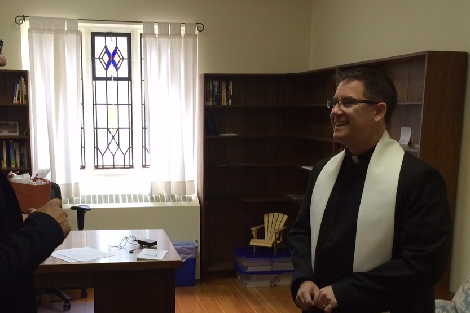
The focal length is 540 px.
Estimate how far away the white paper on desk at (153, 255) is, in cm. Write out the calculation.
Edges: (138, 253), (165, 255)
Actual size ≈ 14.6 cm
Size in pixels = √((165 - 138)² + (255 - 253)²) = 27 px
Depth = focal length · actual size / size in pixels = 540 · 14.6 / 27 = 292.0 cm
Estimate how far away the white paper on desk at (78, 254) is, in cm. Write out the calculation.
Edges: (55, 257), (108, 252)
Actual size ≈ 28.7 cm
Size in pixels = √((108 - 55)² + (257 - 252)²) = 53 px
Depth = focal length · actual size / size in pixels = 540 · 28.7 / 53 = 292.4 cm
